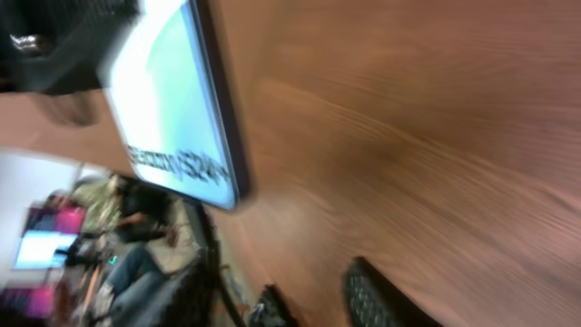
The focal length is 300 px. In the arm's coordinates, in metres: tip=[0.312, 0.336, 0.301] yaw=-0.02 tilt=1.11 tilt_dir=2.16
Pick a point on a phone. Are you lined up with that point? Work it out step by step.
Phone: pixel (166, 90)
Where the gripper would land if lowered straight down: (533, 280)
Offset right in the picture ≈ -0.013 m
Offset up in the picture ≈ 0.057 m
Picture right, in the arm's axes = (cos(yaw), sin(yaw)) = (cos(-0.02), sin(-0.02)) = (1.000, -0.020)
Picture up, in the arm's axes = (-sin(yaw), cos(yaw)) = (0.020, 1.000)
Move = offset right × picture right + offset up × picture up = -0.013 × (1.000, -0.020) + 0.057 × (0.020, 1.000) = (-0.012, 0.057) m
Target = tip + move = (0.312, 0.336) + (-0.012, 0.057) = (0.300, 0.393) m
Length of the move = √((-0.012)² + 0.057²) = 0.058 m
Lined up (within 0.02 m)? 0.058 ≥ 0.02, so no
